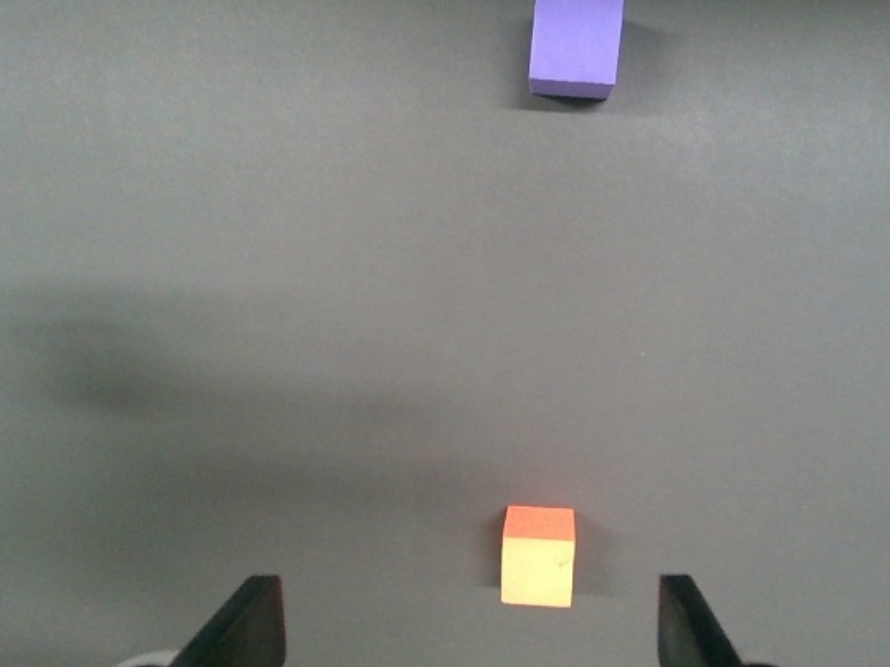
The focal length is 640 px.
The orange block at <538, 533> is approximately 6 cm in width.
